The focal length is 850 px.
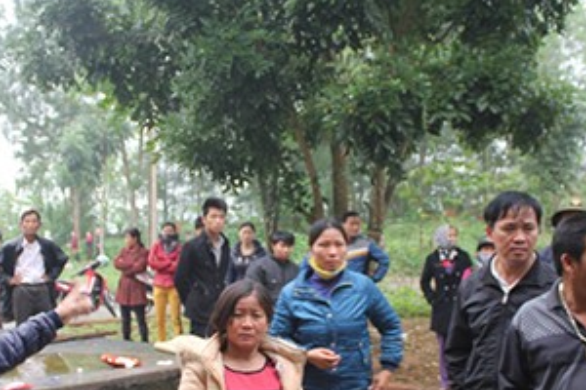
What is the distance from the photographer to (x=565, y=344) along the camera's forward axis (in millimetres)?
2978

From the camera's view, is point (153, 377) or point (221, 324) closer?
point (221, 324)

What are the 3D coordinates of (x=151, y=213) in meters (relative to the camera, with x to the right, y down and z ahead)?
(-4.14, 0.55, 24.62)

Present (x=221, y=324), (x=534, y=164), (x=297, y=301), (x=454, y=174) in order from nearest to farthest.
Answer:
(x=221, y=324) < (x=297, y=301) < (x=454, y=174) < (x=534, y=164)

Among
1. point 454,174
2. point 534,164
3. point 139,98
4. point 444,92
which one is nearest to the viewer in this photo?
point 444,92

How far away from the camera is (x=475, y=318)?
366 cm

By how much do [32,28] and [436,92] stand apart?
4.92 metres

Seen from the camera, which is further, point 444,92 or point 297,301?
point 444,92

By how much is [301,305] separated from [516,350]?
1.38m

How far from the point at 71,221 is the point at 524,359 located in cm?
3426

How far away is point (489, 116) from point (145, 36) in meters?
3.59

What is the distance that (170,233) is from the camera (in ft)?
34.1

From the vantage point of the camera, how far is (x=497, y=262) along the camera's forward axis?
366 cm

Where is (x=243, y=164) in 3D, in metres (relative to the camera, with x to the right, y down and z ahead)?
(-0.53, -0.32, 9.04)

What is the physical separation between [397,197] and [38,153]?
17.8 metres

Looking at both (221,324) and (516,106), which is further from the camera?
(516,106)

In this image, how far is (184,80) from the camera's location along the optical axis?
8088 mm

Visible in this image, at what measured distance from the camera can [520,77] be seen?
768 cm

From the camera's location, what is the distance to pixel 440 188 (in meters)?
24.0

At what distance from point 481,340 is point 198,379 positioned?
4.08 ft

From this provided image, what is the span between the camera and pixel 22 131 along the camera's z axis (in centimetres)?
3757

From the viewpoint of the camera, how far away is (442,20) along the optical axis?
27.2ft

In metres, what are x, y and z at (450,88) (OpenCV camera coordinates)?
(1.36, -0.92, 7.46)
